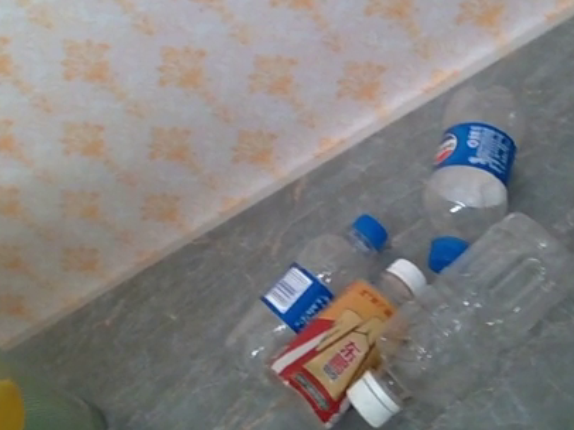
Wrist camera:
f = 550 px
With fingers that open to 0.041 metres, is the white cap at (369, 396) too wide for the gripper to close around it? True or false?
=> false
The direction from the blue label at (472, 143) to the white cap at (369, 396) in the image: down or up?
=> down
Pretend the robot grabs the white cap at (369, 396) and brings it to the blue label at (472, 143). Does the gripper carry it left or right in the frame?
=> right
